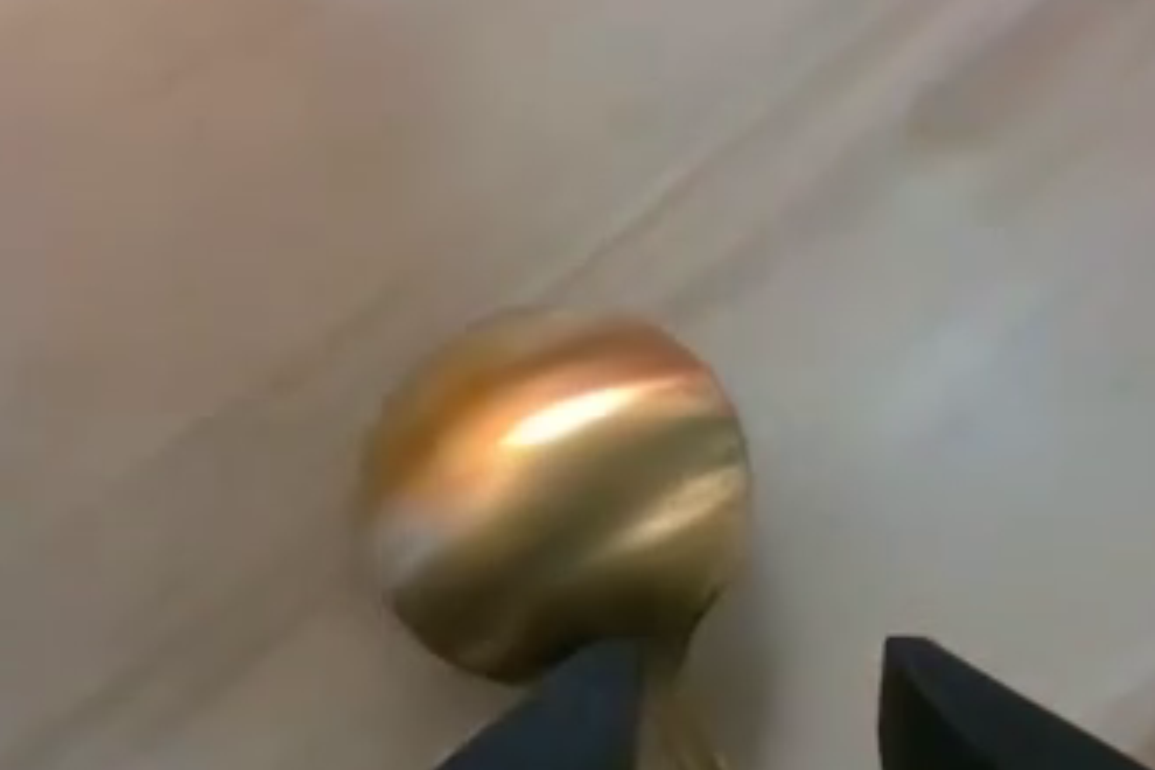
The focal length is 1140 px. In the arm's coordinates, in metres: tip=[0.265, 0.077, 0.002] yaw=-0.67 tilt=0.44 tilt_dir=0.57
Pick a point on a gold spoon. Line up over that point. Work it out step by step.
Gold spoon: pixel (558, 484)
Spot straight below the gripper: (740, 678)
Error right in the picture ≈ -0.021 m
Error up in the picture ≈ 0.020 m
Picture right, in the arm's axes = (cos(yaw), sin(yaw)) = (cos(-0.67), sin(-0.67)) = (0.784, -0.621)
Picture up, in the arm's axes = (-sin(yaw), cos(yaw)) = (0.621, 0.784)
Move = error right · picture right + error up · picture up = -0.021 · (0.784, -0.621) + 0.020 · (0.621, 0.784) = (-0.004, 0.029) m
Goal = tip + move = (0.265, 0.077) + (-0.004, 0.029) = (0.261, 0.106) m
Length of the move = √((-0.004)² + 0.029²) = 0.029 m
Lined up before the move (within 0.02 m)? 0.029 ≥ 0.02, so no
